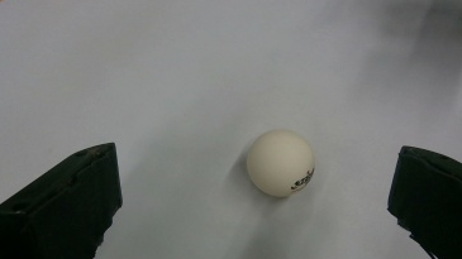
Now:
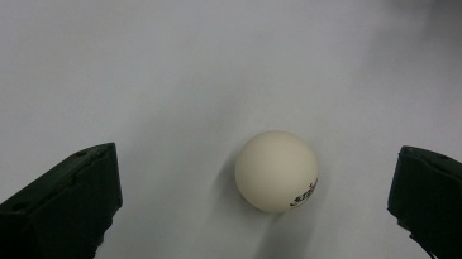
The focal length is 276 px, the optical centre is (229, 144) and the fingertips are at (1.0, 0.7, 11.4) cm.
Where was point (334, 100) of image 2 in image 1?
[332, 108]
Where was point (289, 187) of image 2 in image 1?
[290, 173]
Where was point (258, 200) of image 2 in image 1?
[266, 185]
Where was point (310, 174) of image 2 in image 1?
[308, 164]
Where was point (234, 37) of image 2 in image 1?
[247, 55]
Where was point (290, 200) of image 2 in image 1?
[291, 184]
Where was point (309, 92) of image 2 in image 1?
[310, 101]
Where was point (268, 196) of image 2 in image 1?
[274, 182]
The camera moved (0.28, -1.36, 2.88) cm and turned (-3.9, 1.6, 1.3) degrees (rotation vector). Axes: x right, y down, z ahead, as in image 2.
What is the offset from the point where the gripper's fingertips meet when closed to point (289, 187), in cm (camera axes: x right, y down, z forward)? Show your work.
In image 1: (290, 173)
Lens distortion: small
Corrected for the turn = (290, 173) rotated by (3.9, -1.6, -1.3) degrees = (282, 153)
Disparity in y = 153 - 187 = -34 px
Pixels from centre = 153 - 144 = 9 px
Depth = (focal length × move down - pixels from centre × move ahead) / disparity = (276 × (-1.36) - 9 × 2.88) / (-34) = (-375.36 - 25.92) / (-34) = -401.28 / (-34) = 11.8 cm
Right of the camera = (x - centre x) × depth / focal length = (289 - 229) × 11.8 / 276 = 2.6 cm
Down from the camera = (y - centre y) × depth / focal length = (187 - 144) × 11.8 / 276 = 1.8 cm
From the fingertips = (right, down, depth) - fingertips = (2.6, 1.8, 11.8) - (1.0, 0.7, 11.4) = (1.6, 1.1, 0.4) cm
Between the fingers? maybe
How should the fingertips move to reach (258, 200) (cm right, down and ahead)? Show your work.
In image 1: (266, 185)
Lens distortion: small
Corrected for the turn = (266, 185) rotated by (3.9, -1.6, -1.3) degrees = (259, 165)
Disparity in y = 165 - 200 = -35 px
Pixels from centre = 165 - 144 = 21 px
Depth = (focal length × move down - pixels from centre × move ahead) / disparity = (276 × (-1.36) - 21 × 2.88) / (-35) = (-375.36 - 60.48) / (-35) = -435.84 / (-35) = 12.5 cm
Right of the camera = (x - centre x) × depth / focal length = (258 - 229) × 12.5 / 276 = 1.3 cm
Down from the camera = (y - centre y) × depth / focal length = (200 - 144) × 12.5 / 276 = 2.5 cm
From the fingertips = (right, down, depth) - fingertips = (1.3, 2.5, 12.5) - (1.0, 0.7, 11.4) = (0.3, 1.8, 1.1) cm
Between the fingers? no
